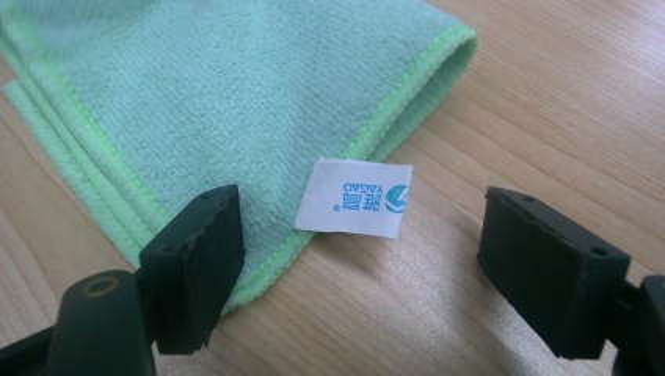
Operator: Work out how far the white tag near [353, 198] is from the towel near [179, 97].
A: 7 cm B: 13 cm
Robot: A: 7 cm
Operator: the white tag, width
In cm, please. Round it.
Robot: 3 cm.
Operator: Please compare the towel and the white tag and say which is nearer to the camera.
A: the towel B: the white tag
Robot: B: the white tag
